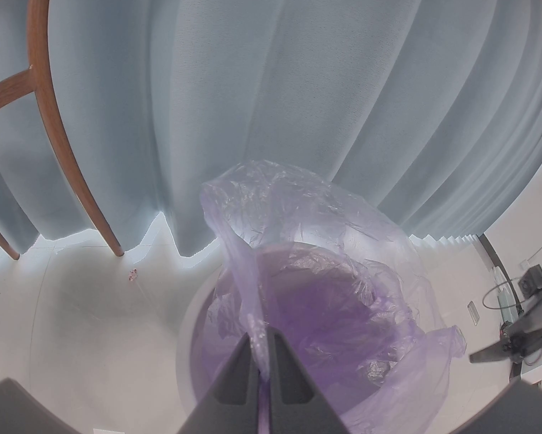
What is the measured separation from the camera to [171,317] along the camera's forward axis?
0.31 metres

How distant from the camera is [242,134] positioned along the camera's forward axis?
0.29 metres

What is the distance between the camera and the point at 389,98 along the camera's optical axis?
0.25 meters

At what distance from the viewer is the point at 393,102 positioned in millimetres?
254

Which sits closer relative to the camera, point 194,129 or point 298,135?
point 194,129

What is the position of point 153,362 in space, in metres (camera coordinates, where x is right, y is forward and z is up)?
(-0.216, 0.239, -0.264)

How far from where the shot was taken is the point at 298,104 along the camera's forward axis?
0.763 feet

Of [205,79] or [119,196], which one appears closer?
[205,79]

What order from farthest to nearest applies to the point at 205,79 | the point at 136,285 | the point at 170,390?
the point at 136,285 > the point at 170,390 > the point at 205,79

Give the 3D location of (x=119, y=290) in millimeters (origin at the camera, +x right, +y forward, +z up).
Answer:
(-328, 304, -153)

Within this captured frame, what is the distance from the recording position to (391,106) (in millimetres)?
260

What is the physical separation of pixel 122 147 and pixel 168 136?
0.13 metres

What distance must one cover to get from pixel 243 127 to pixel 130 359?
0.46m

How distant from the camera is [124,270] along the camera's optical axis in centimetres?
33.8

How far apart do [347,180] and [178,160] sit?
319 millimetres

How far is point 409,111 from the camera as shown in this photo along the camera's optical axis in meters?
0.25

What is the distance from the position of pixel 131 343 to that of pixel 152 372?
70mm

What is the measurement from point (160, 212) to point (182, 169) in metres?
0.29

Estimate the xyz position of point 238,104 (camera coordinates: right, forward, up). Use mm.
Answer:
(-44, 239, 160)

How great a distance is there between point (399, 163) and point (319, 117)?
194mm

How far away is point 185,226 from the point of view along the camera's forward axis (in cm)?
31.2

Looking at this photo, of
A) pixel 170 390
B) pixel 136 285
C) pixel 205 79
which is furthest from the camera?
pixel 136 285

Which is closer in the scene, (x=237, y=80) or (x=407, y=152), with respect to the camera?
(x=237, y=80)
